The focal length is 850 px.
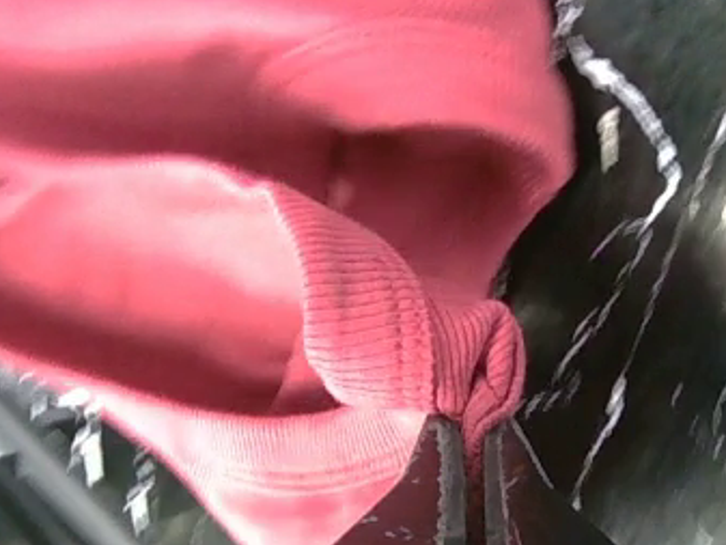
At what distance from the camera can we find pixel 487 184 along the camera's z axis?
0.17 m

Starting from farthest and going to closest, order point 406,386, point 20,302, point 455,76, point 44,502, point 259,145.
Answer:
point 44,502 → point 20,302 → point 259,145 → point 455,76 → point 406,386

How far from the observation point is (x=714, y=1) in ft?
0.50

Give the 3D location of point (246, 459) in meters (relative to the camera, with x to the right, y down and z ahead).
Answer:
(-0.023, 0.038, 0.175)

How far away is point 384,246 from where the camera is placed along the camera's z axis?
14.0 cm

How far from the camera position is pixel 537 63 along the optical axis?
0.17m

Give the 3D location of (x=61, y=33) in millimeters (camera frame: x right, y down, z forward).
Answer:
(-63, -51, 194)

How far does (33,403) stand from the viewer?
15.11 inches

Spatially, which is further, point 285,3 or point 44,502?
point 44,502

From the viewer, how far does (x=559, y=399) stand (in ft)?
0.61

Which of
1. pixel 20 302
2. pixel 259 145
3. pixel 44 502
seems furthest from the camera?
pixel 44 502

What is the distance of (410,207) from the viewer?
17.6 centimetres

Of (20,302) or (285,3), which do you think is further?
(20,302)

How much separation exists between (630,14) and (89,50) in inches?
4.48

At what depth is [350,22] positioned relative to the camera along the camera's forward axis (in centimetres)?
17.4

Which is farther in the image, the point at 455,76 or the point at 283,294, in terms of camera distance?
the point at 283,294

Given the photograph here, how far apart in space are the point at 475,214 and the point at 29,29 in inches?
4.11

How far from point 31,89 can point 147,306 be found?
0.05 m

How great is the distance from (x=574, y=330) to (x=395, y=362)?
0.06 metres

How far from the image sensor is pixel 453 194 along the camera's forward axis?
0.569ft

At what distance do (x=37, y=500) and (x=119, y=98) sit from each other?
0.848ft

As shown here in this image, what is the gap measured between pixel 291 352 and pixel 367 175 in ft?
0.14

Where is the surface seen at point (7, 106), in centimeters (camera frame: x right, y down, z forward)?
(-7.6, -3.6, 19.8)
